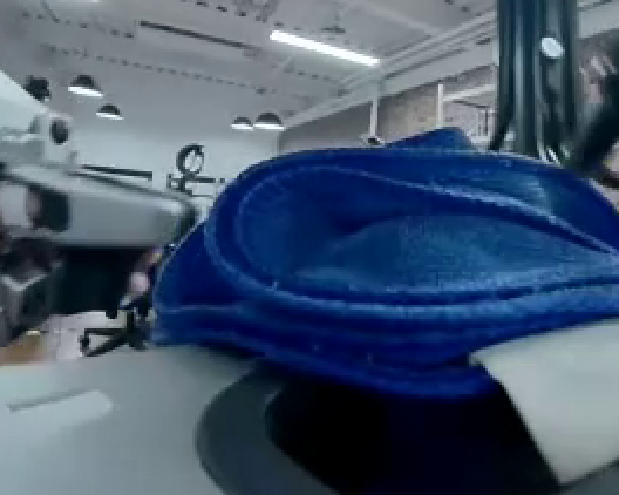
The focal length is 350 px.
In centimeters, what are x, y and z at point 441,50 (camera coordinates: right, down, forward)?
(120.6, -192.5, 296.6)

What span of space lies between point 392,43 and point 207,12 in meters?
2.172

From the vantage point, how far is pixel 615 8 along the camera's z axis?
1.404 m

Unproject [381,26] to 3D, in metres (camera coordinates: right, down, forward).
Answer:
(0.611, -2.287, 3.241)

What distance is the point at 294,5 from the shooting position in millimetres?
3218

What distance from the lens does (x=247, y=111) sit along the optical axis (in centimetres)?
590.8

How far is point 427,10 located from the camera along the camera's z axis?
2.502m

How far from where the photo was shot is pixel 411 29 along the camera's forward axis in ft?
10.344

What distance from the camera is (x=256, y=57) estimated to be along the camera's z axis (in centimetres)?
423.1

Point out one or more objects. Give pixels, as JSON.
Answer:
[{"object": "cloth", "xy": [418, 247]}]

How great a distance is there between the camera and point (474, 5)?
247.9 cm

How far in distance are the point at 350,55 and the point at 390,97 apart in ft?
4.403

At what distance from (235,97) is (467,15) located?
4173mm

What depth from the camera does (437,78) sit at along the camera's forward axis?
10.891ft
